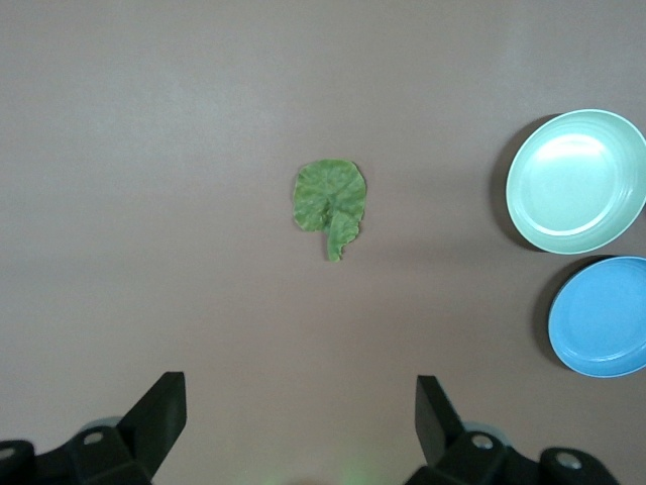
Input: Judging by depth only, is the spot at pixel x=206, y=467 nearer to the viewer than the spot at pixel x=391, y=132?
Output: No.
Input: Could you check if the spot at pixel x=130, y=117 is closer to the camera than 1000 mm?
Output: Yes.
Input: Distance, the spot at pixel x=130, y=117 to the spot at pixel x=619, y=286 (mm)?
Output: Roughly 758 mm.
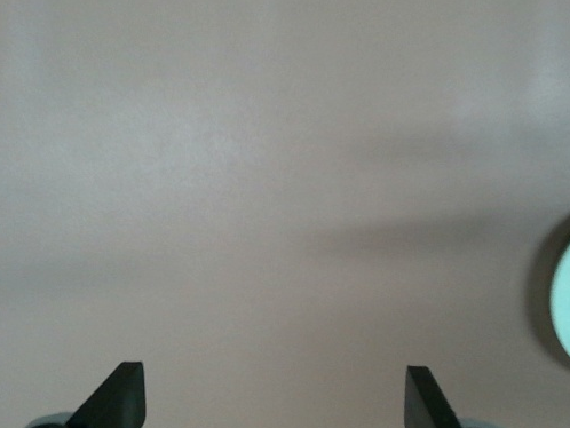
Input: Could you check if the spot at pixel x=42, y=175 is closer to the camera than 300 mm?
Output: No.
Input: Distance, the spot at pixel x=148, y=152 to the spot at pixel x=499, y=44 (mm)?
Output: Roughly 355 mm.
